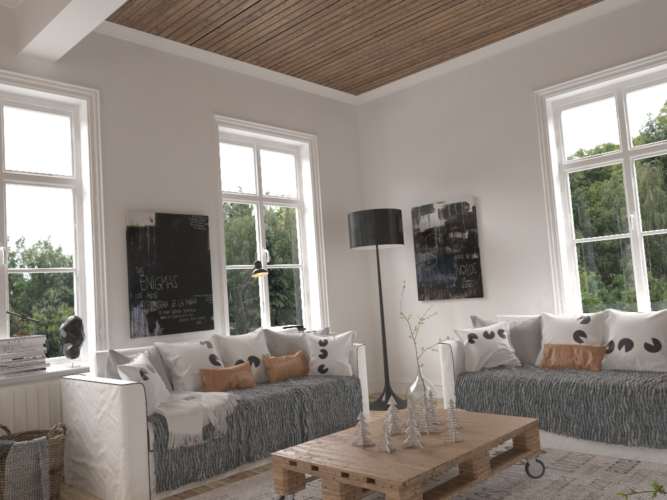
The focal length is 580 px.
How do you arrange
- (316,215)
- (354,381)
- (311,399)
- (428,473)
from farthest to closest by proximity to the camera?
(316,215), (354,381), (311,399), (428,473)

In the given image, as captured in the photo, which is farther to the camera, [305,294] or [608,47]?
[305,294]

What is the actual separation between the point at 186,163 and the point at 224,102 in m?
0.70

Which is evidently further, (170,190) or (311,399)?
(170,190)

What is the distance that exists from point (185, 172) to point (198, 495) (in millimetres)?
2464

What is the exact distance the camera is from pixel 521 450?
9.65ft

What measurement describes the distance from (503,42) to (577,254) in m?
1.90

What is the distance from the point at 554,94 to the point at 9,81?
402 cm

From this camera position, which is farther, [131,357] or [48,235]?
[48,235]

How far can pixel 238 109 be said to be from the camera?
5011 millimetres

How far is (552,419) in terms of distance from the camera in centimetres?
347

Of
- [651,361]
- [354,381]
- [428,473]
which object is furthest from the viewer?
[354,381]

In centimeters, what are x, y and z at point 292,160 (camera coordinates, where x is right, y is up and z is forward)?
(-40, 88, 571)

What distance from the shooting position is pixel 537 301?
15.7ft

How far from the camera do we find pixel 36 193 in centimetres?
394

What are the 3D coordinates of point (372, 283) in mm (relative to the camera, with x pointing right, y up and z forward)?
(410, -349, 6003)

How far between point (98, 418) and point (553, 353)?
284 cm

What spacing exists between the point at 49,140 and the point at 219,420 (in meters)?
2.31

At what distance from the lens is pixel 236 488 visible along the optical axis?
10.4ft

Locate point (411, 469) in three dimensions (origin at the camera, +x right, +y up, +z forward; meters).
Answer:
(0.32, -0.89, 2.34)

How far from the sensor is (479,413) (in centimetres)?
326

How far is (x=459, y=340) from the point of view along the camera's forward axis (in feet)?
13.6

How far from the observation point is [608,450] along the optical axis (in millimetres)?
3288
